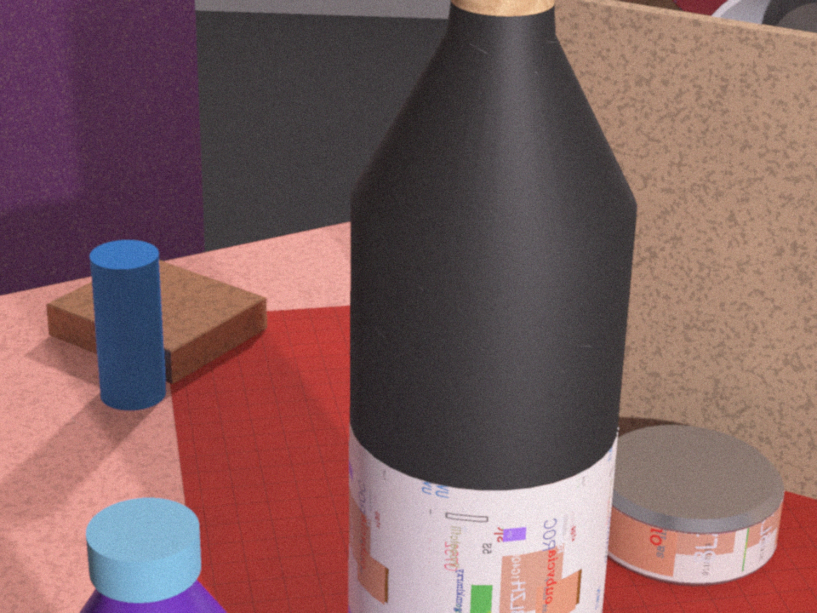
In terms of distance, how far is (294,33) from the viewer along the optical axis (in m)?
4.054

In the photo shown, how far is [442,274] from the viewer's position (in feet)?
1.578

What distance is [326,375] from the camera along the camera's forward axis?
0.886 meters

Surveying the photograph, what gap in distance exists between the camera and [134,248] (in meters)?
0.836

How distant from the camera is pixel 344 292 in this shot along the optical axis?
3.194 feet

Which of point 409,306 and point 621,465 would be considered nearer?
point 409,306

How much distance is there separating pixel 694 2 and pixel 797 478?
25.2 centimetres

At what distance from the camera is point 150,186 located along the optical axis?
6.821 ft

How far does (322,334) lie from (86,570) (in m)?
0.239

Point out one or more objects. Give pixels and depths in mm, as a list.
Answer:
- cylinder [128, 324]: 828 mm

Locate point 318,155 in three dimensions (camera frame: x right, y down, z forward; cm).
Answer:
(-18.0, -30.3, 336.5)

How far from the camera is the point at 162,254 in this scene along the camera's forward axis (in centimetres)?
212.8

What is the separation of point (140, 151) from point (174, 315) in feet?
3.894

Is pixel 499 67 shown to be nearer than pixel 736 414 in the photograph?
Yes

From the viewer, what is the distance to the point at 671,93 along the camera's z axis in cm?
74.1

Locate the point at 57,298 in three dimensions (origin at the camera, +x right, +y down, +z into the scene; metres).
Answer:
(-0.201, -0.005, 0.960)

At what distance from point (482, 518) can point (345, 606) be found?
0.210m

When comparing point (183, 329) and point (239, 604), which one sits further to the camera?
point (183, 329)
